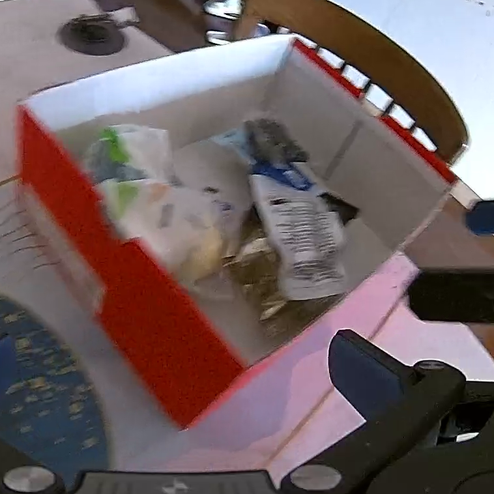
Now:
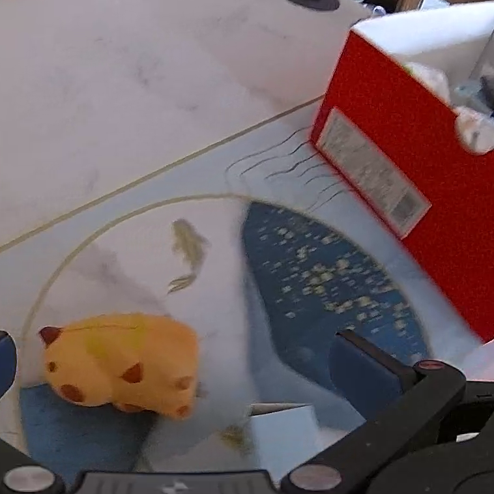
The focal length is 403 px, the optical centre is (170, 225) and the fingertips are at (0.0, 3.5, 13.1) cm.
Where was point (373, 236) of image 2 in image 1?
[65, 313]
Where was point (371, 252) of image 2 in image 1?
[59, 331]
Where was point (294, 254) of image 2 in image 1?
out of view
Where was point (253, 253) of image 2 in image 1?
out of view
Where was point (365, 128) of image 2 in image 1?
[49, 204]
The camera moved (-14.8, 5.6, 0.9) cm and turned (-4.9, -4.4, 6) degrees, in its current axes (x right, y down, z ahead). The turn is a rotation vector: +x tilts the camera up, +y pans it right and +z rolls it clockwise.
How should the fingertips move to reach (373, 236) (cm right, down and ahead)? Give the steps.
In image 1: (65, 313)
Lens distortion: too large to triangulate
Depth by eye ≈ 26.4 cm
Right of the camera ≈ 14.6 cm
Down from the camera ≈ 0.7 cm
From the fingertips = (right, down, depth) − fingertips = (14.6, 0.7, 26.4) − (0.0, 3.5, 13.1) = (14.6, -2.8, 13.3) cm
Between the fingers? no
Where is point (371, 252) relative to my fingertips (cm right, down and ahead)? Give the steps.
In image 1: (59, 331)
Lens distortion: too large to triangulate
Depth by eye ≈ 25.6 cm
Right of the camera ≈ 14.1 cm
Down from the camera ≈ 1.9 cm
From the fingertips = (right, down, depth) − fingertips = (14.1, 1.9, 25.6) − (0.0, 3.5, 13.1) = (14.1, -1.6, 12.5) cm
Between the fingers? no
